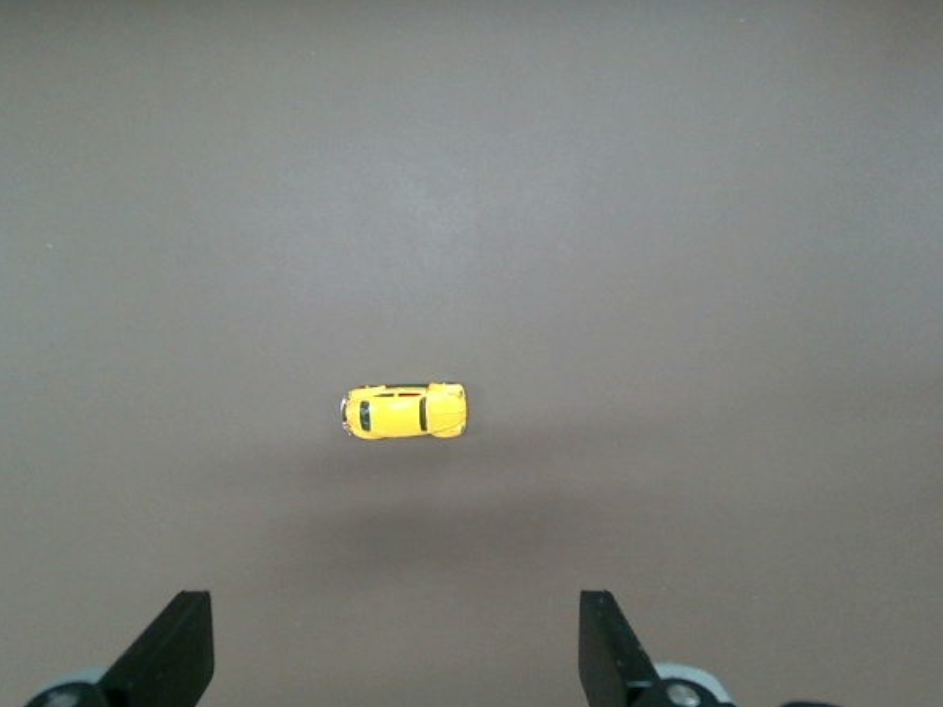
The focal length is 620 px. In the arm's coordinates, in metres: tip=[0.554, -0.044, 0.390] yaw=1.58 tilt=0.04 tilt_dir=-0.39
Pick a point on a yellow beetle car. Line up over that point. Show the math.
Yellow beetle car: pixel (434, 407)
Going straight down, the gripper lands at: (432, 381)
Error right in the picture ≈ 0.002 m
Error up in the picture ≈ -0.019 m
Picture right, in the arm's axes = (cos(yaw), sin(yaw)) = (cos(1.58), sin(1.58)) = (-0.009, 1.000)
Picture up, in the arm's axes = (-sin(yaw), cos(yaw)) = (-1.000, -0.009)
Move = error right × picture right + error up × picture up = 0.002 × (-0.009, 1.000) + (-0.019) × (-1.000, -0.009) = (0.019, 0.002) m
Goal = tip + move = (0.554, -0.044) + (0.019, 0.002) = (0.573, -0.042) m
Length of the move = √(0.019² + 0.002²) = 0.019 m
Already lined up (within 0.02 m)? 0.019 < 0.02, so yes
